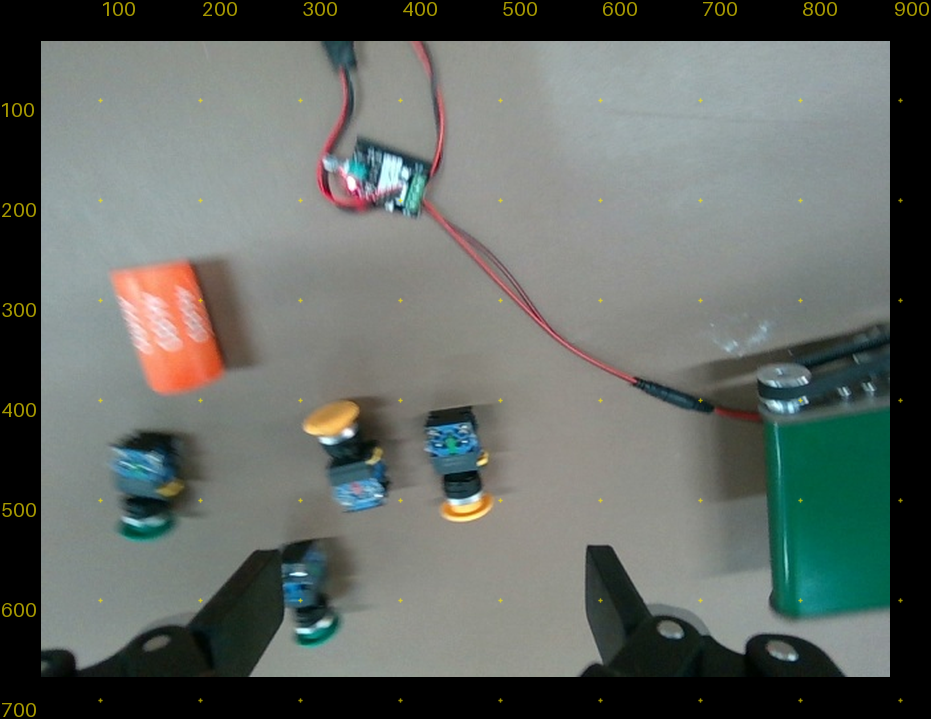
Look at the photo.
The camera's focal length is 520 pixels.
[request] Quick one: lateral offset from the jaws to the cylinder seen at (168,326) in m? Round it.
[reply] The arm's lateral step to align the jaws with the cylinder seen at (168,326) is 0.18 m left.
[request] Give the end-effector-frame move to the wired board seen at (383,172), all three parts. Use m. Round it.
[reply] In gripper coordinates, the offset from the fingertips to the wired board seen at (383,172) is 0.04 m left, 0.17 m up and 0.17 m forward.
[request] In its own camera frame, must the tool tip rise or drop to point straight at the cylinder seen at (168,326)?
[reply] In image space, the end effector points at the cylinder seen at (168,326) after moving up.
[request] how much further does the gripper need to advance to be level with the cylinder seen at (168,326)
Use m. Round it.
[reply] Looking down the gripper's axis, the fingertips are behind the cylinder seen at (168,326) by 0.17 m.
